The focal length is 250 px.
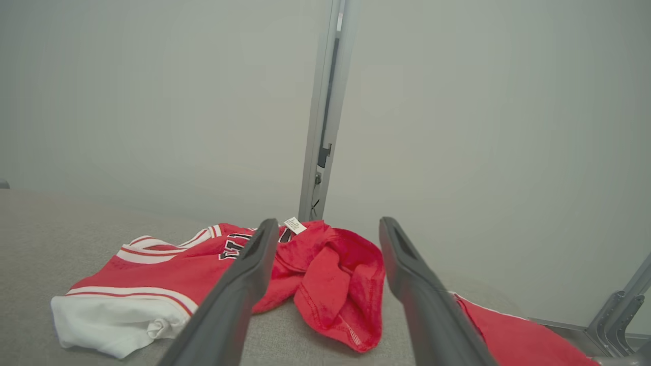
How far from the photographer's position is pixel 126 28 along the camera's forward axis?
573mm

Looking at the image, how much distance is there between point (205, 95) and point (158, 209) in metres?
0.368

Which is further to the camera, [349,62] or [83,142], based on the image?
[83,142]

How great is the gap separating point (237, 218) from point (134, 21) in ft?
1.770

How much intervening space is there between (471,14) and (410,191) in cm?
41.2

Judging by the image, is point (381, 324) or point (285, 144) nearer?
point (381, 324)

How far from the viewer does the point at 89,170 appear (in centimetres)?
71.1

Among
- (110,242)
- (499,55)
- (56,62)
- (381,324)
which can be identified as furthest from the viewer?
(56,62)

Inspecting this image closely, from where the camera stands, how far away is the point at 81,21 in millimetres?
570

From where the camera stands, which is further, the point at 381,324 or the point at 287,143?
the point at 287,143

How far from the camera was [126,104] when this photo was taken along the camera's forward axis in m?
0.639

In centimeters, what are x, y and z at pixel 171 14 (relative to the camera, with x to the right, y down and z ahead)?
(-35.3, -43.3, 55.9)

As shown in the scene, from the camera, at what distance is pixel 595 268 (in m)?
0.698

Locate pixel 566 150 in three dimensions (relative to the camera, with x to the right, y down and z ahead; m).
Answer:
(0.596, -0.131, 0.595)

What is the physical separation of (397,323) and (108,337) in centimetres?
28.5

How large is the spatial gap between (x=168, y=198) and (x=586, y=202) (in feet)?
3.773

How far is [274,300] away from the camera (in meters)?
0.274

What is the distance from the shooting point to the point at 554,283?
28.69 inches

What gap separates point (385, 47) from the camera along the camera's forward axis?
561mm

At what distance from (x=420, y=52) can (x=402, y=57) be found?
41mm

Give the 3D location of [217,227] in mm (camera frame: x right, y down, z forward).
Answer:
(-178, 41, 418)

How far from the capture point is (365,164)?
0.661m

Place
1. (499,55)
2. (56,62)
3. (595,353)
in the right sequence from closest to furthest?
(499,55) < (56,62) < (595,353)
